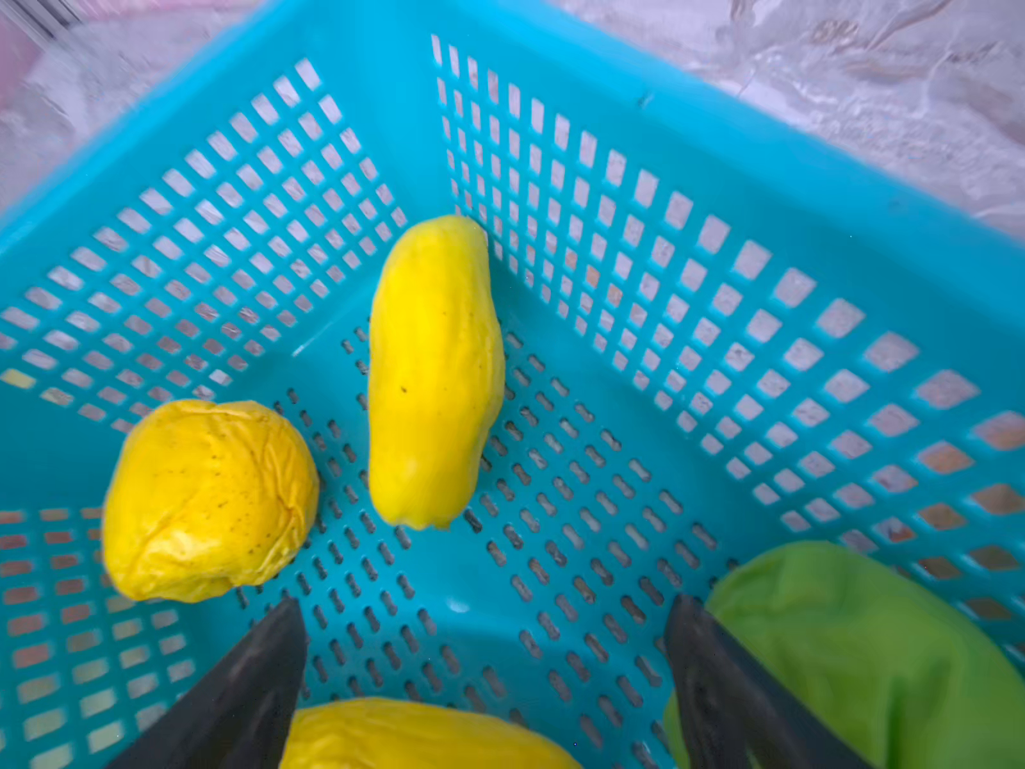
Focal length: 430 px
**Question:** Tell me the distance between the camera and the long yellow fruit at pixel (437, 345). Give it in cm.
**Answer:** 14.9cm

**Question:** How long is the long yellow fruit at pixel (437, 345) in reality, in cm?
**Answer:** 11.2cm

**Question:** What's the actual width across the long yellow fruit at pixel (437, 345), in cm?
**Answer:** 4.9cm

**Question:** What's the distance to the teal basket at pixel (795, 359) from the camera position, in cm?
**Answer:** 11.5cm

